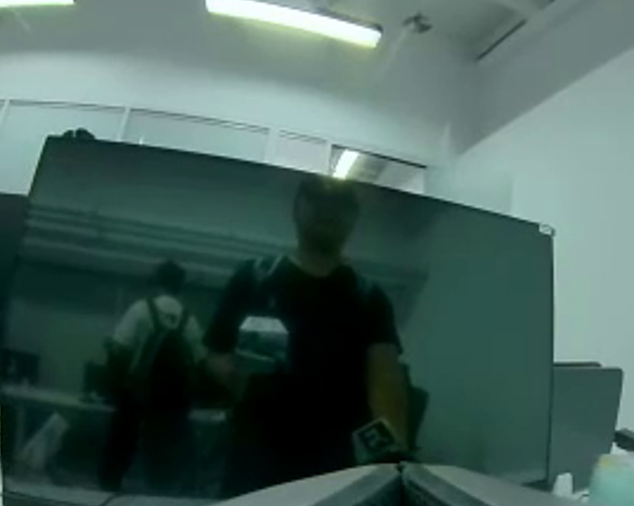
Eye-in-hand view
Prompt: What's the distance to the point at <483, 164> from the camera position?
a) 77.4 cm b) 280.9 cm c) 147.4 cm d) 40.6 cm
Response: b

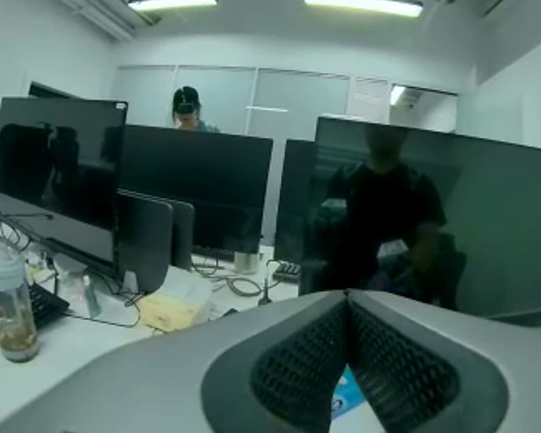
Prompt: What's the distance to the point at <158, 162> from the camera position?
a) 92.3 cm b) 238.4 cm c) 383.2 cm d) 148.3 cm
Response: a

